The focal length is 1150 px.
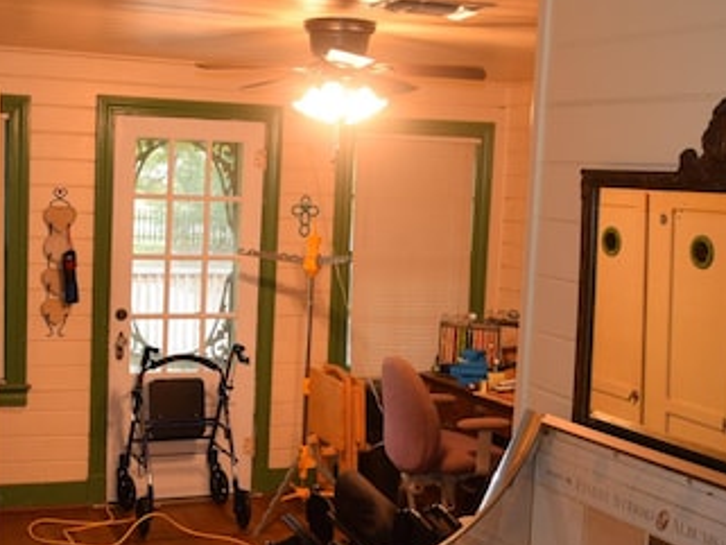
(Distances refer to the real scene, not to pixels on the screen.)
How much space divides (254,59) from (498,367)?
2012 mm

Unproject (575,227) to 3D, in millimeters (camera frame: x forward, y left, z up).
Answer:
(2589, -465, 98)

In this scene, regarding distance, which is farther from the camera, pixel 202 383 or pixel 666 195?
pixel 202 383

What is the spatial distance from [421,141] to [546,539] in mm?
4245

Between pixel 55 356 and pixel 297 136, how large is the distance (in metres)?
1.74

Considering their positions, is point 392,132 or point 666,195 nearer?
point 666,195

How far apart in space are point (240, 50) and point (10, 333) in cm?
185

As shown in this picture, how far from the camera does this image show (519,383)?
2.82 meters

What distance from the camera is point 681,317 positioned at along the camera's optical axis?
7.41 ft

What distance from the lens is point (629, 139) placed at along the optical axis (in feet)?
7.93

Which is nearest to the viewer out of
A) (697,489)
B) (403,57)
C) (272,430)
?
(697,489)

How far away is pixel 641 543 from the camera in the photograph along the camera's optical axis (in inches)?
88.4

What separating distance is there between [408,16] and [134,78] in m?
2.29

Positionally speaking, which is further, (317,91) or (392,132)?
(392,132)

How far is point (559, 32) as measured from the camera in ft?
8.68

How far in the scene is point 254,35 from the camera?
4571 millimetres

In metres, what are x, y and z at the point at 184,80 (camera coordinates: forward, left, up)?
(5.94, 0.93, 0.99)

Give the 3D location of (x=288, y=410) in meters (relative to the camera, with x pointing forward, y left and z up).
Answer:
(6.40, 0.42, -0.77)

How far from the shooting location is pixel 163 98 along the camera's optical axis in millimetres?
5916

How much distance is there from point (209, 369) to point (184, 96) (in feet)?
4.77

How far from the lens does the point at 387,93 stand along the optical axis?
13.5ft

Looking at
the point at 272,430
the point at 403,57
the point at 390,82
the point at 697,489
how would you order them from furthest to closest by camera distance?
the point at 272,430 → the point at 403,57 → the point at 390,82 → the point at 697,489

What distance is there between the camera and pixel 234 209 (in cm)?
616
